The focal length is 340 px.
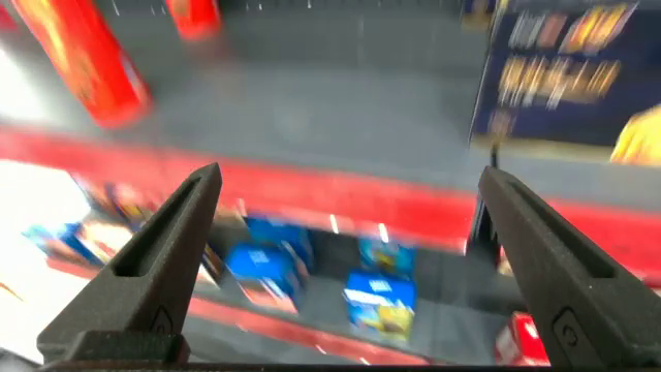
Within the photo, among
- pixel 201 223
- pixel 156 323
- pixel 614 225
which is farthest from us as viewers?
pixel 614 225

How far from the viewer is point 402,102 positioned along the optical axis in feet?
1.072

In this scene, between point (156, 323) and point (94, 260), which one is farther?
point (94, 260)

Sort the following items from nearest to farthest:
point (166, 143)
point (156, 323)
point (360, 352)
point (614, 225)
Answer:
point (156, 323) → point (614, 225) → point (166, 143) → point (360, 352)

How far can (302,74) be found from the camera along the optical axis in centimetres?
37.9

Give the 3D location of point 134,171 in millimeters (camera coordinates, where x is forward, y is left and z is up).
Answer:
(336, 197, 14)

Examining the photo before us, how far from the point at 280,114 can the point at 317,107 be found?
0.038m

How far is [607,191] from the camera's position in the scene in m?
0.238

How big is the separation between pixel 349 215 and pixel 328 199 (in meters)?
0.022

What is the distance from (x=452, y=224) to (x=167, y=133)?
11.12 inches

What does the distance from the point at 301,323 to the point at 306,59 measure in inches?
17.61

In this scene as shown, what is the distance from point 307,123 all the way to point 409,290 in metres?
0.319

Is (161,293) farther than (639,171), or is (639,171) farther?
(639,171)

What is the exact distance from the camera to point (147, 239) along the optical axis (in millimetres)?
84

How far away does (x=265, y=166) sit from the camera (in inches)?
11.56

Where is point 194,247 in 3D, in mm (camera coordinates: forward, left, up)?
(95, 39, -18)

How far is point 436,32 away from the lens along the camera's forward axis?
410 millimetres

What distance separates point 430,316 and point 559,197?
16.60 inches

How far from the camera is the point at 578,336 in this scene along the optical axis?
0.237 feet

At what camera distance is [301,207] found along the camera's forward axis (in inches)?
11.46

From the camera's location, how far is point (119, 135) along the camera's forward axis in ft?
1.130

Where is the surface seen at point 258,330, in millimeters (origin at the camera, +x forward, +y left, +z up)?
(625, 134, -271)
